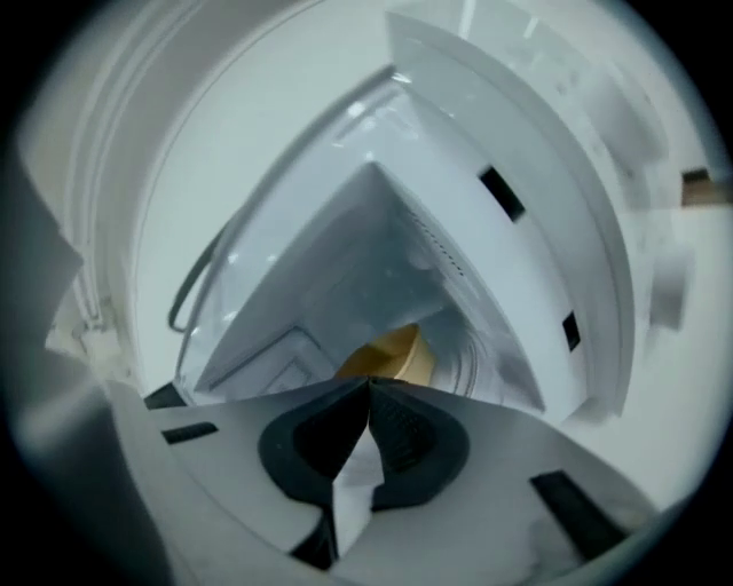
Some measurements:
[INFO] measured distance the surface at (395, 157) to the surface at (246, 280): 0.11 m
[INFO] range to the surface at (464, 245): 0.07 m
[INFO] measured depth of the surface at (395, 157): 0.07 m
[INFO] the surface at (384, 173) camera depth: 0.08 m
[INFO] nearest to cam (the surface at (210, 348)|the surface at (245, 243)): the surface at (245, 243)
[INFO] range to the surface at (246, 280): 0.10 m
